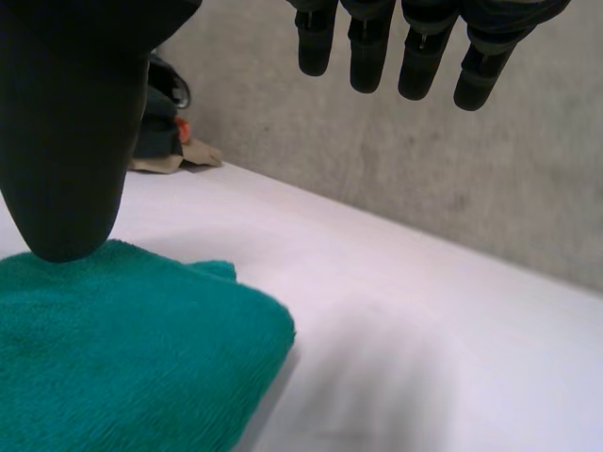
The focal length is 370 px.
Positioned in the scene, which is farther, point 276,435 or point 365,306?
point 365,306

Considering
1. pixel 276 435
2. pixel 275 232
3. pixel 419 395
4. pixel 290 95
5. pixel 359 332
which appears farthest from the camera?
pixel 290 95

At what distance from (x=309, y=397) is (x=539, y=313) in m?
0.349

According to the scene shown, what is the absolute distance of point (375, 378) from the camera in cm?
27.0

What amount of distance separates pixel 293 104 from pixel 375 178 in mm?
229

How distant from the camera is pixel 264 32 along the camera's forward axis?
0.764 metres

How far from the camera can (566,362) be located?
0.348 m

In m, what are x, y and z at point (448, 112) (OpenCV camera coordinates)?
(0.251, -0.185, 0.620)

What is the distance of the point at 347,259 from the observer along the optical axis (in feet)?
1.528

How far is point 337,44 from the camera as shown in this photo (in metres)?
0.690

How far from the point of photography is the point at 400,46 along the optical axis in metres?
0.638

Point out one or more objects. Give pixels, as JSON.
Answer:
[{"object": "towel", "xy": [122, 358]}]

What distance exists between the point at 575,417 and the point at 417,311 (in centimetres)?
14.5

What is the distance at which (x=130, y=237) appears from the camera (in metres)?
0.391

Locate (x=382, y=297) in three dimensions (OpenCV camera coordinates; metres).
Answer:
(0.088, 0.078, 0.392)

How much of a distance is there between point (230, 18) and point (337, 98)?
1.033 ft

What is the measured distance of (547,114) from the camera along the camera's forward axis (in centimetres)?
55.2

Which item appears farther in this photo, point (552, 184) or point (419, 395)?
point (552, 184)
